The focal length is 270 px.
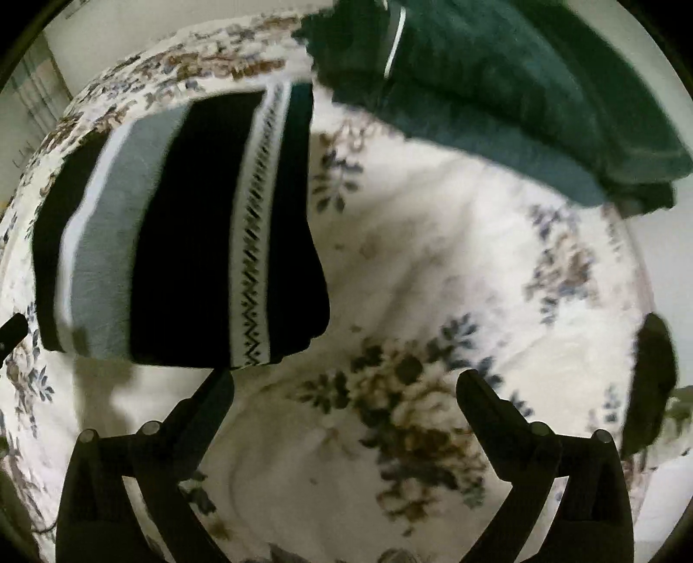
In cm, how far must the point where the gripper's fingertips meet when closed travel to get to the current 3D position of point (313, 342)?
2.6

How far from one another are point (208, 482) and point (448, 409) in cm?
15.1

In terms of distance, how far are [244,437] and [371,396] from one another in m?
0.075

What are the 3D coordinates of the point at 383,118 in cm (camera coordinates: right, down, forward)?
(3.7, -15.5, 20.1)

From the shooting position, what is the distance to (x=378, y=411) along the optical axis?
0.453ft

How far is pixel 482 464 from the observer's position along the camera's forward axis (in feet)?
0.427

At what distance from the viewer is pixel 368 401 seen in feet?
0.457

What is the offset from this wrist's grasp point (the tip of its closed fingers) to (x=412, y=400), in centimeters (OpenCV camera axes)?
(3.9, 2.6, 1.2)

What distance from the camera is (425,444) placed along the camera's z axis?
0.134 meters

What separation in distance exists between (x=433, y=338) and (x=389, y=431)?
0.060m

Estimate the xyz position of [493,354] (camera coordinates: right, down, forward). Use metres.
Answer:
(0.097, 0.039, 0.148)

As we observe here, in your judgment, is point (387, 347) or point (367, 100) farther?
point (367, 100)

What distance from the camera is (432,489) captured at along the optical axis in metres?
0.125

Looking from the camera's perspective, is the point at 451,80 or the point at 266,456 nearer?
the point at 266,456

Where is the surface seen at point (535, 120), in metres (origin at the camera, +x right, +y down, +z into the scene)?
(0.257, -0.228, 0.228)

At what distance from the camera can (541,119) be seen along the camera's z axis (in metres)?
0.224

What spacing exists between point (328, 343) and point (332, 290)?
0.030 m

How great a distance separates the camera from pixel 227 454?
12.1 centimetres

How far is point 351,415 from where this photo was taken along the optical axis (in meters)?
0.136

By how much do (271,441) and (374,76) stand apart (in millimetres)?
343

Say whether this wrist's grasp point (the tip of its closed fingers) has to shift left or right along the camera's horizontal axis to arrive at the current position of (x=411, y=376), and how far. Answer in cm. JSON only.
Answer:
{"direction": "right", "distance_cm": 3.9}

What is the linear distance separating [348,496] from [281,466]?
0.042 m

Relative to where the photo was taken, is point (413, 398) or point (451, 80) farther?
point (451, 80)

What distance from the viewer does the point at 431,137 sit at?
201 mm

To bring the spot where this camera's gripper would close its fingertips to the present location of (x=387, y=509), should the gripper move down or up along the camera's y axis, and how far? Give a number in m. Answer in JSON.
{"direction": "down", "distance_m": 0.093}
